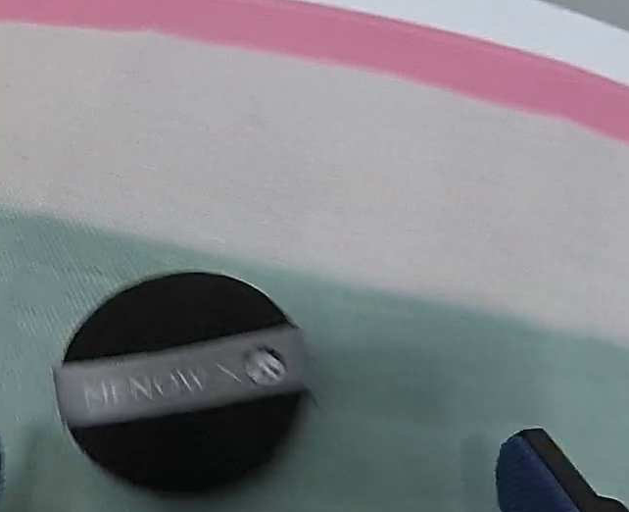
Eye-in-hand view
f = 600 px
**Which has the lower depth value, the round black powder puff at (179, 383) or the surface at (570, 468)? Tell me briefly.**
the surface at (570, 468)

**distance camera the surface at (397, 491)
Tell me briefly.**
Roughly 12.9 cm from the viewpoint.

**Please identify which of the surface at (225, 235) and the surface at (95, 415) is nearest the camera. Tell me briefly.**
Going with the surface at (95, 415).

**Let me know the depth of the surface at (244, 507). Tell me briefly.**
12.3 cm, roughly.

**please estimate depth for the surface at (171, 511)
Tell me briefly.**
Somewhere near 12.1 cm.

